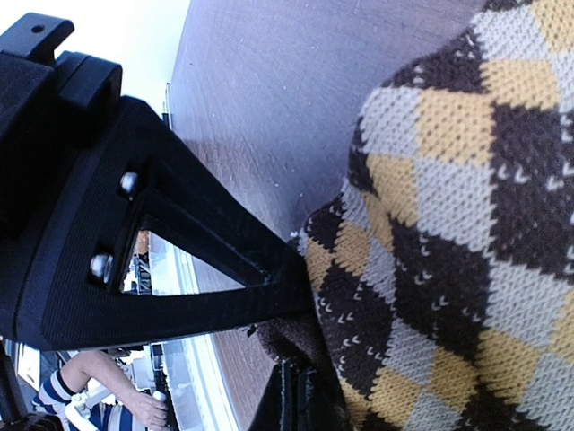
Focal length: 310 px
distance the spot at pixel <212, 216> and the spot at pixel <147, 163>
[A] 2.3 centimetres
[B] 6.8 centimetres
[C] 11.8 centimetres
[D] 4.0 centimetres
[A] 2.3 centimetres
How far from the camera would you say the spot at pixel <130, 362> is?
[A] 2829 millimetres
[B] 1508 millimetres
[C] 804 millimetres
[C] 804 millimetres
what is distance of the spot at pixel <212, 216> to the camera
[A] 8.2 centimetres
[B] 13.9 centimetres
[A] 8.2 centimetres
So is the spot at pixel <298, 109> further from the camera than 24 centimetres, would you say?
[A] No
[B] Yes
[A] No
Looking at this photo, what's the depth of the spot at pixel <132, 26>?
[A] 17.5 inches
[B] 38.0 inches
[A] 17.5 inches
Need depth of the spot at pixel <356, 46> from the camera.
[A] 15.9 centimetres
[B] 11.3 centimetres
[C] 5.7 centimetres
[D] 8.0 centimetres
[D] 8.0 centimetres
